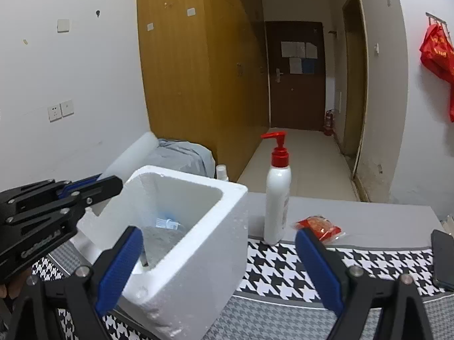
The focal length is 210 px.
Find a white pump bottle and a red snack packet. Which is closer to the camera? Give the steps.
White pump bottle: at (277, 198), depth ≈ 30.7 cm
Red snack packet: at (318, 227), depth ≈ 34.3 cm
Comparison: 30.7 < 34.3
Answer: white pump bottle
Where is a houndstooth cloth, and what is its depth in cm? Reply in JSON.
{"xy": [285, 278], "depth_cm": 28.1}
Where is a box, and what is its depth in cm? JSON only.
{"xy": [205, 265], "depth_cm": 17.1}
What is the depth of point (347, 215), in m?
0.384
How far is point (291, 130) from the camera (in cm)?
357.6
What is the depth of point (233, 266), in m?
0.237
